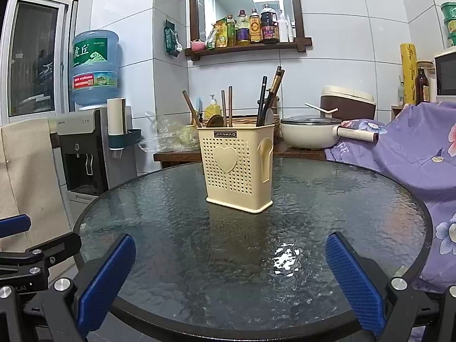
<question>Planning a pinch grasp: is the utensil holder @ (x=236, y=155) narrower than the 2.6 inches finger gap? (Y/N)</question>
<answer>N</answer>
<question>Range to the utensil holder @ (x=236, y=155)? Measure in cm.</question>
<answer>Depth: 42.1 centimeters.</answer>
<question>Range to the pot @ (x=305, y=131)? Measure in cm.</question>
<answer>Estimated at 93.0 centimeters.</answer>
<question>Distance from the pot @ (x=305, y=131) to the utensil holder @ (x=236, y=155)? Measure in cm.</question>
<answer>About 60.2 centimeters, straight-line.</answer>
